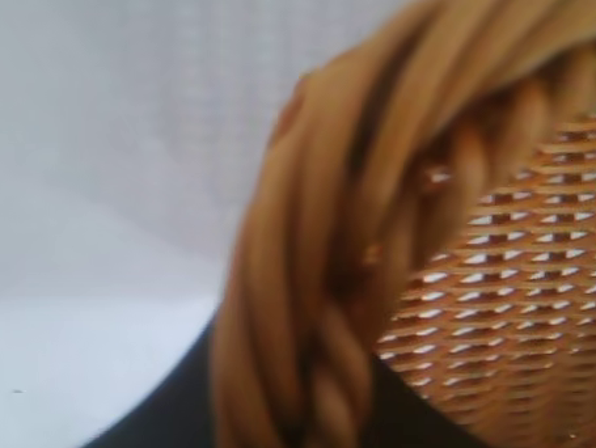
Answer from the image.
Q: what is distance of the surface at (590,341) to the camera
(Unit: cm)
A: 20.1
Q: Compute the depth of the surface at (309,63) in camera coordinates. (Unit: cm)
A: 21.5
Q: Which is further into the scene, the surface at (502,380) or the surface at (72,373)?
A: surface at (72,373)
